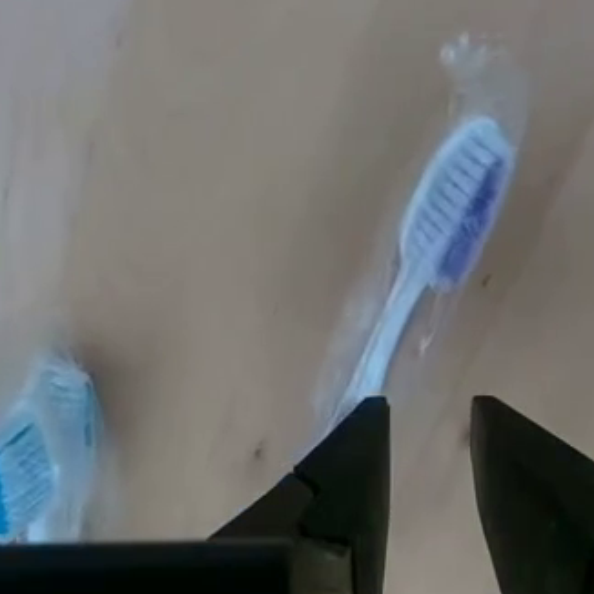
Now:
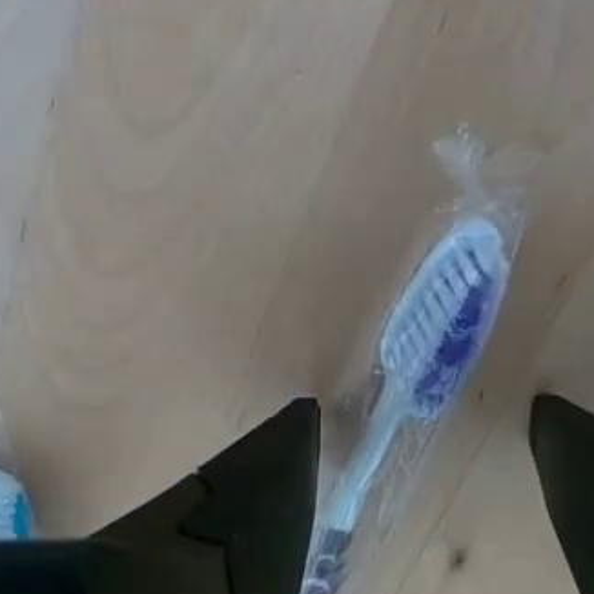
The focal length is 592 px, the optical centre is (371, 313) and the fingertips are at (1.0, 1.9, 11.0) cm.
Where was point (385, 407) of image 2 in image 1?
[408, 280]
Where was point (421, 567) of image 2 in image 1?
[437, 441]
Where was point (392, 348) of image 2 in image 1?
[414, 229]
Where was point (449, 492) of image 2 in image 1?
[464, 362]
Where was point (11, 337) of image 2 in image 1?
[79, 242]
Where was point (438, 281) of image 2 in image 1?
[453, 171]
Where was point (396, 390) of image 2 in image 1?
[419, 265]
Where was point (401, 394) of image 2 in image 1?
[424, 267]
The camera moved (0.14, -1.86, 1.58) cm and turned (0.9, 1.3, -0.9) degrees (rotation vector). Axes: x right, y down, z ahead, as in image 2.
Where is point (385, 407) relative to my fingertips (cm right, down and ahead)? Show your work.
Same point in image 1: (408, 280)
Lens distortion: small
Corrected for the turn = (408, 280) rotated by (-0.9, -1.3, 0.9) degrees = (395, 290)
Shift in y = 290 - 407 = -117 px
Pixels from centre = 290 - 313 = -23 px
Depth = (focal length * move down - pixels from centre * move ahead) / shift = (592 * (-1.86) - (-23) * 1.58) / (-117) = (-1101.12 - (-36.34)) / (-117) = -1064.78 / (-117) = 9.1 cm
Right of the camera = (x - centre x) * depth / focal length = (385 - 371) * 9.1 / 592 = 0.2 cm
Down from the camera = (y - centre y) * depth / focal length = (407 - 313) * 9.1 / 592 = 1.4 cm
From the fingertips = (right, down, depth) - fingertips = (0.2, 1.4, 9.1) - (1.0, 1.9, 11.0) = (-0.8, -0.5, -1.9) cm
Between the fingers? maybe
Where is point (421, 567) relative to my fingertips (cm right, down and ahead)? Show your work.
Same point in image 1: (437, 441)
Lens distortion: small
Corrected for the turn = (437, 441) rotated by (-0.9, -1.3, 0.9) degrees = (422, 451)
Shift in y = 451 - 567 = -116 px
Pixels from centre = 451 - 313 = 138 px
Depth = (focal length * move down - pixels from centre * move ahead) / shift = (592 * (-1.86) - 138 * 1.58) / (-116) = (-1101.12 - 218.04) / (-116) = -1319.16 / (-116) = 11.4 cm
Right of the camera = (x - centre x) * depth / focal length = (421 - 371) * 11.4 / 592 = 1.0 cm
Down from the camera = (y - centre y) * depth / focal length = (567 - 313) * 11.4 / 592 = 4.9 cm
From the fingertips = (right, down, depth) - fingertips = (1.0, 4.9, 11.4) - (1.0, 1.9, 11.0) = (0.0, 3.0, 0.4) cm
Between the fingers? no
